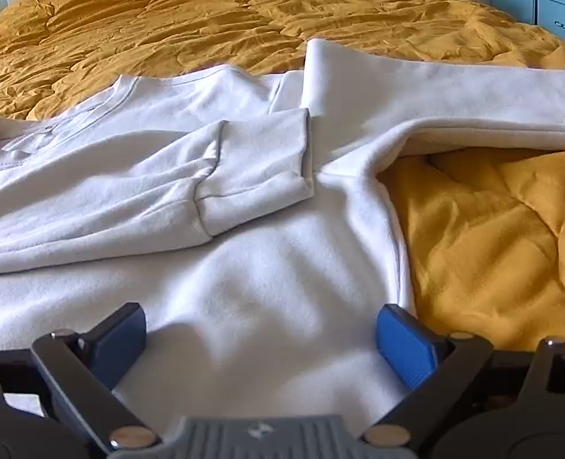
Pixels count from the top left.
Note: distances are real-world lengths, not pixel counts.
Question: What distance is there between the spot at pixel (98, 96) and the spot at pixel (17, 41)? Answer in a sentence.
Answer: The vector from the spot at pixel (98, 96) to the spot at pixel (17, 41) has a length of 113.0 centimetres.

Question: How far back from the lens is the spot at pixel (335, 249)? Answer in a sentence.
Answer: From where the picture was taken, the spot at pixel (335, 249) is about 16.2 centimetres away.

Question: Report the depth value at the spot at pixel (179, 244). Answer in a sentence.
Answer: The photo places the spot at pixel (179, 244) at a depth of 18.8 centimetres.

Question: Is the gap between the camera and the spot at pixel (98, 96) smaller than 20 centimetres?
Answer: nope

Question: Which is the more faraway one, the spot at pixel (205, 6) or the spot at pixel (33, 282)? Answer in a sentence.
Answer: Between the spot at pixel (205, 6) and the spot at pixel (33, 282), the object deeper in the scene is the spot at pixel (205, 6).

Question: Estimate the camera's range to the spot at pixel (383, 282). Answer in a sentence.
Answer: The spot at pixel (383, 282) has a depth from the camera of 15.0 centimetres.

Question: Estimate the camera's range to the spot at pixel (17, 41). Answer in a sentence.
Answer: The spot at pixel (17, 41) has a depth from the camera of 115.6 centimetres.

